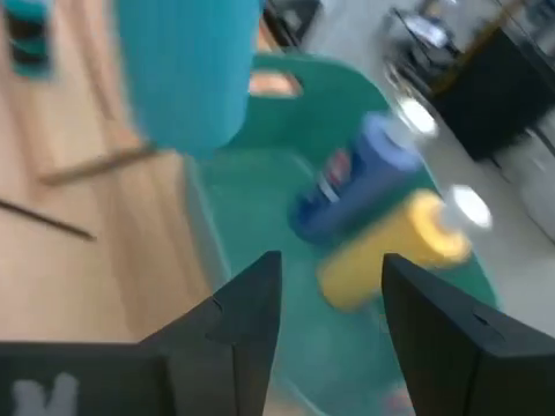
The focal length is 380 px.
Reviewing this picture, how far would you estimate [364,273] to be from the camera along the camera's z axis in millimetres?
295

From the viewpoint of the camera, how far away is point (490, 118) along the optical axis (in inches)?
82.09

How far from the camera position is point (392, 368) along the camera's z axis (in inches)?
13.03

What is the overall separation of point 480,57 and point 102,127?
88.65 inches

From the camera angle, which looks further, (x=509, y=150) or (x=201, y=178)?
(x=509, y=150)

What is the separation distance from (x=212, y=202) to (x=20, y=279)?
15.2 centimetres

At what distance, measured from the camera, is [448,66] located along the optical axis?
218.7cm

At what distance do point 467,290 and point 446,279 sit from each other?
19mm

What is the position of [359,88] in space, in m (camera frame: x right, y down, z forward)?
(0.077, -0.113, 0.348)

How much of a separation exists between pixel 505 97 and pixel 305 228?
2.148 m

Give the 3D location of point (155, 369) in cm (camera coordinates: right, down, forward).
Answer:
(-1.1, 1.5, 3.4)

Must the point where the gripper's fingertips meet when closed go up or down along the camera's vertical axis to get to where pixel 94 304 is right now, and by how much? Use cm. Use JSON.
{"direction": "down", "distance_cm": 4.9}

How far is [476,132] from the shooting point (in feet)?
7.137

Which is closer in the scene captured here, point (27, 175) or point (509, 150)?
point (27, 175)

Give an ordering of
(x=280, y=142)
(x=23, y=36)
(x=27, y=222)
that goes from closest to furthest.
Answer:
(x=27, y=222) → (x=23, y=36) → (x=280, y=142)

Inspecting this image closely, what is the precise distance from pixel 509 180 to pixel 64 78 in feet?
8.454

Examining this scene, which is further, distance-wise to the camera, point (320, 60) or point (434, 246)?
point (320, 60)

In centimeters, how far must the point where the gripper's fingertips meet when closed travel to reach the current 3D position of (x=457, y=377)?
4.7

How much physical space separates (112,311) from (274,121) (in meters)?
0.219

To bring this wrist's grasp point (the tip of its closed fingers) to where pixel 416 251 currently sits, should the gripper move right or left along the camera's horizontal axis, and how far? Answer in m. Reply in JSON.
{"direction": "right", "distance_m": 0.078}

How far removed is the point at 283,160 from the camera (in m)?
0.409

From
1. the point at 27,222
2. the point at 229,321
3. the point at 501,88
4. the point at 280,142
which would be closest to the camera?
the point at 229,321

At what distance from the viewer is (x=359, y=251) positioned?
0.955ft

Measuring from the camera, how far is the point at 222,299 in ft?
0.241

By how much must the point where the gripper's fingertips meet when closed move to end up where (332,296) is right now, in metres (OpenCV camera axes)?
(0.032, 0.061, 0.228)

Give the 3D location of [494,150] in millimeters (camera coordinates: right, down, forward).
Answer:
(1296, -342, 2146)

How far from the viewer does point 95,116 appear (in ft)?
1.138
